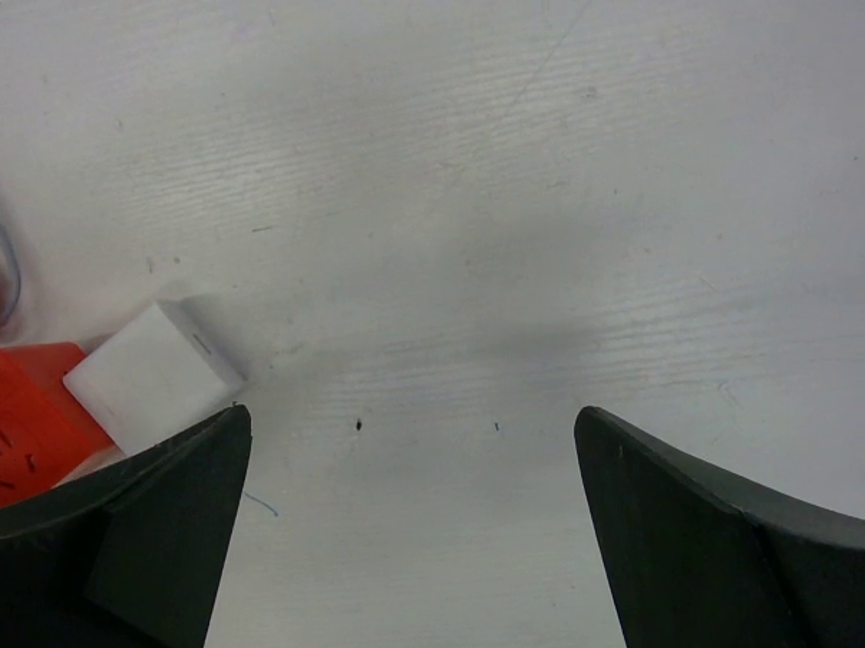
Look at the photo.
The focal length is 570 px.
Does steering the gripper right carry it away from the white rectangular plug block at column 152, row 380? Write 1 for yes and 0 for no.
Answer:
1
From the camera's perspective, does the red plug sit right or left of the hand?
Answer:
left
